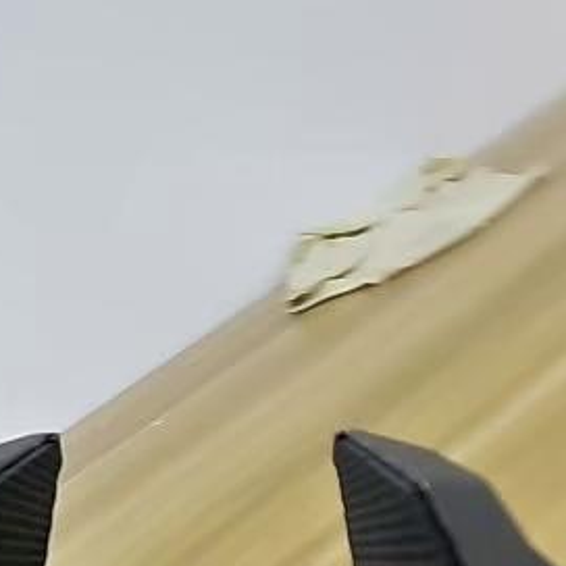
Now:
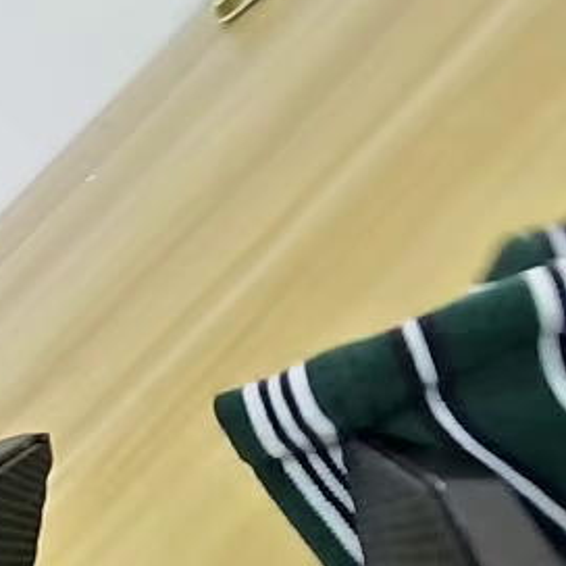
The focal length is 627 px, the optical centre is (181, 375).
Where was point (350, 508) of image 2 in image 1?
on the gripper
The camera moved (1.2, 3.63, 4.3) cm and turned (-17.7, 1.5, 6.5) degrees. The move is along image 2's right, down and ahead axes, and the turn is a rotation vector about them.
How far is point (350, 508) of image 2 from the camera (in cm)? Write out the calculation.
In image 1: it moves with the camera, so can't triangulate
Depth by eye ≈ 10.2 cm
